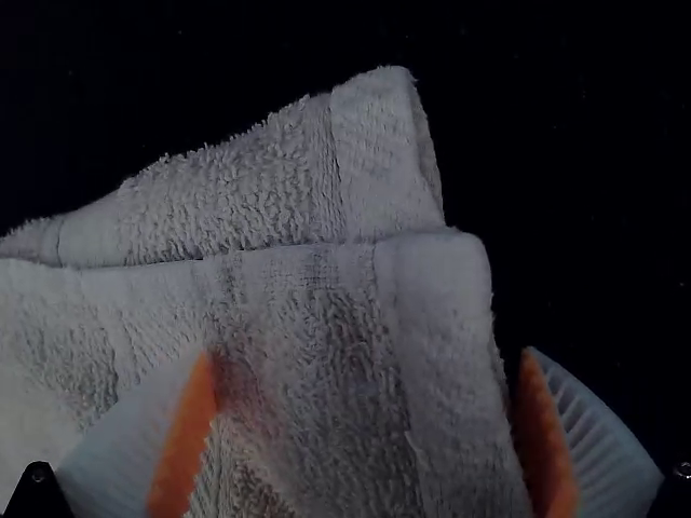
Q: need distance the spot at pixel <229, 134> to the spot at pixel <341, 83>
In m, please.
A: Close to 0.030 m.
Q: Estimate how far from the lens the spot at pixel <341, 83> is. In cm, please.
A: I'd say 12.3 cm.
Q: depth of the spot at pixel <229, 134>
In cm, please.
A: Roughly 13.4 cm from the viewpoint.
